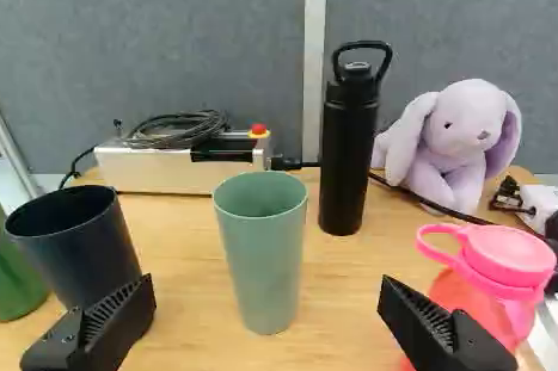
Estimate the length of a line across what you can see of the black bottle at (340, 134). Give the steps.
Real span ≈ 6.8 cm
Opposite edges: (321, 131), (373, 141)
Span in the image = √((373 − 321)² + (141 − 131)²) = 53 px
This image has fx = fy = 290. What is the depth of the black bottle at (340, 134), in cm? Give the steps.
Depth = focal length × real span ÷ span in the image = 290 × 6.8 ÷ 53 = 37.2 cm
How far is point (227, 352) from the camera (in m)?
0.30
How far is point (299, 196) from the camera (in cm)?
27.5
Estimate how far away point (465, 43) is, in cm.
56.3
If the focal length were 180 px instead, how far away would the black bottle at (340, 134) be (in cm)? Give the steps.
Depth = focal length × real span ÷ span in the image = 180 × 6.8 ÷ 53 = 23.1 cm
